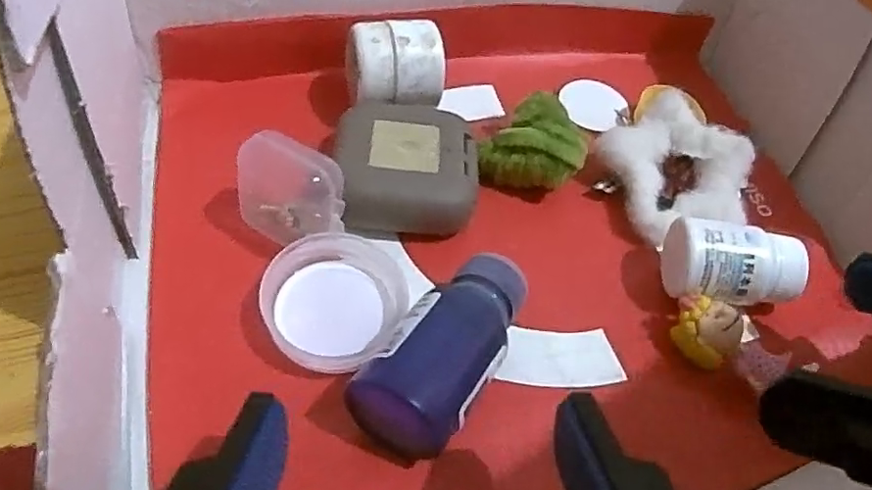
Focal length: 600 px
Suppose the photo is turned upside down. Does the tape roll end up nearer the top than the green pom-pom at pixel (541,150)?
No.
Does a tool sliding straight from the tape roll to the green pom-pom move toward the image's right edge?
Yes.
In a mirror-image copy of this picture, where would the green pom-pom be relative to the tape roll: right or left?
Left.
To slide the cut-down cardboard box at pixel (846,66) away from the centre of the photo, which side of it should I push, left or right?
Left.
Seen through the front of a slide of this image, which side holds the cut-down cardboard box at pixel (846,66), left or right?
Right.
